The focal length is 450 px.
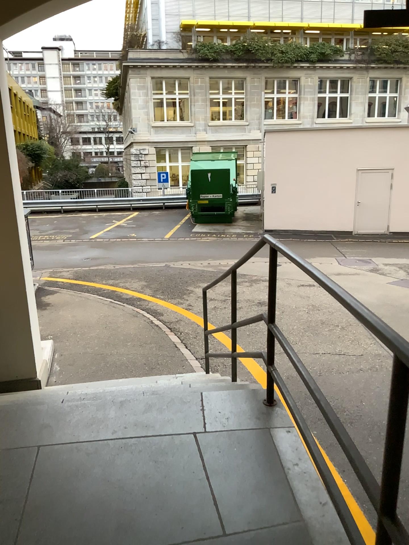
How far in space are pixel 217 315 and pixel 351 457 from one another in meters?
3.60

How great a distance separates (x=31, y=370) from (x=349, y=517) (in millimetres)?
3541

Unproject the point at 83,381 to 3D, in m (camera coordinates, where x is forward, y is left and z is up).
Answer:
(4.14, 1.10, -1.05)

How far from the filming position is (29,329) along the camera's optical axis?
428 centimetres

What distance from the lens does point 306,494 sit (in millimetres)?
1833

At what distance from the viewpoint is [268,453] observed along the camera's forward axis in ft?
6.93

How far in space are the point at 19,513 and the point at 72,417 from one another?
664 millimetres

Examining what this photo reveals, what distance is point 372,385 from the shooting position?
4.60 metres

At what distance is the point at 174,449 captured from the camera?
84.6 inches

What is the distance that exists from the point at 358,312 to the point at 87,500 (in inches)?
54.3

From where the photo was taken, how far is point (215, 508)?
1.77 metres

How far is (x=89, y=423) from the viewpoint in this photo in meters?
2.36

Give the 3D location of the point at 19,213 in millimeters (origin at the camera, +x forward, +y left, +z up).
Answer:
(4121, 1680, 489)

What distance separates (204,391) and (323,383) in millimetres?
2262

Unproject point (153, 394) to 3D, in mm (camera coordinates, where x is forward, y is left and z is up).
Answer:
(2670, 297, -752)

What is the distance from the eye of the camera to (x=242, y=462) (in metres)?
2.05

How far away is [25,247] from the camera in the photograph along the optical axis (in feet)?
13.9
